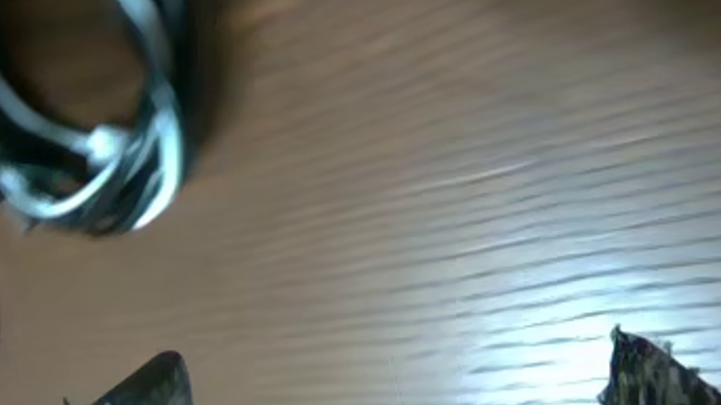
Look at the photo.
distance camera point (x=5, y=334)
Use a full sentence.
The distance from the camera to point (x=5, y=334) is 272 mm.
Of point (x=99, y=286) and point (x=675, y=108), which sits deeper in the scene? Use a full sentence.
Depth comparison of point (x=99, y=286) and point (x=675, y=108): the farther is point (x=99, y=286).
Find the depth of point (x=186, y=95). Use a full sentence.
From where the picture was taken, point (x=186, y=95) is about 195 mm away.
